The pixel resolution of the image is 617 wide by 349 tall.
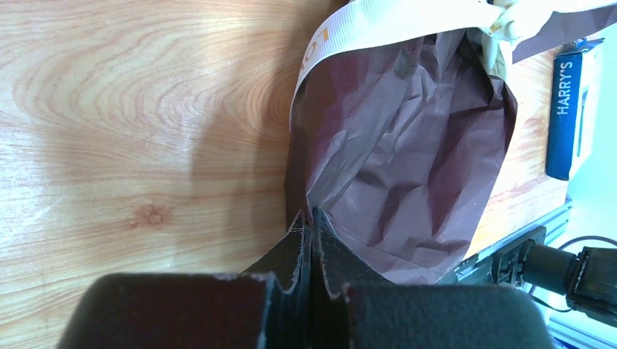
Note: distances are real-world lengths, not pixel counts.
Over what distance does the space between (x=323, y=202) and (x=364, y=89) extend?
0.07 metres

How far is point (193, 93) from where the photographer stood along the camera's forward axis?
0.469ft

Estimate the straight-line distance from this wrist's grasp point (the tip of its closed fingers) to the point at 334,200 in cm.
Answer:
4.1

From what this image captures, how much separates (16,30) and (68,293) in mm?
99

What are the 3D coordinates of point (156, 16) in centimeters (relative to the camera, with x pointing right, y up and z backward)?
(-6.5, 6.6, -12.8)

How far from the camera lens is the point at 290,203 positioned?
0.17 m

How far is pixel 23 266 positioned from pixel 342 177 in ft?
0.47

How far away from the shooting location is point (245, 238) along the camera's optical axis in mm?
175

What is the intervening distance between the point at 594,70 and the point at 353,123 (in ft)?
1.67

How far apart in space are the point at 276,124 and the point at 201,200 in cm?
5.7

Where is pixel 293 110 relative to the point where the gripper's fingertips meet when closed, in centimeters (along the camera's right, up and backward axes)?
(-1.0, 5.3, -1.9)

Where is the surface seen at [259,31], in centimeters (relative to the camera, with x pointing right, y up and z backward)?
(-2.8, 7.4, -15.8)

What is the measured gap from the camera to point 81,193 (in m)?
0.12

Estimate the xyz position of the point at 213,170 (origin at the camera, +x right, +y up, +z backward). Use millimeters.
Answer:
(-50, 4, -156)

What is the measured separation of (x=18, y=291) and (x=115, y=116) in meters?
0.07

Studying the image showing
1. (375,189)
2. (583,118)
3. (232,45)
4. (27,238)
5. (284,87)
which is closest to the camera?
(27,238)

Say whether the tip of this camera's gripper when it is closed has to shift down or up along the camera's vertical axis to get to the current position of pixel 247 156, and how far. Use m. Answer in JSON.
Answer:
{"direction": "up", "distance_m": 0.028}

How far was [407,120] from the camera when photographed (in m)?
0.22

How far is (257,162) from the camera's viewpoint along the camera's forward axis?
0.17 m

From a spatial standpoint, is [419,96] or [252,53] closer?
[252,53]

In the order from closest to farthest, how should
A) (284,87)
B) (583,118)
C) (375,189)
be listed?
(284,87)
(375,189)
(583,118)

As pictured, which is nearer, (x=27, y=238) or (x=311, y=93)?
(x=27, y=238)

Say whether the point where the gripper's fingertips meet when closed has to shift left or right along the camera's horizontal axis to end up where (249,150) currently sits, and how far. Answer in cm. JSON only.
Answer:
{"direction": "left", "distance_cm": 3.3}

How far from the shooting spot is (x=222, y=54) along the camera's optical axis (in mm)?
148

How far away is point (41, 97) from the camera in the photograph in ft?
0.36

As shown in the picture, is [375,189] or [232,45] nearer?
[232,45]

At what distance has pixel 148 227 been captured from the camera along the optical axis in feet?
0.47
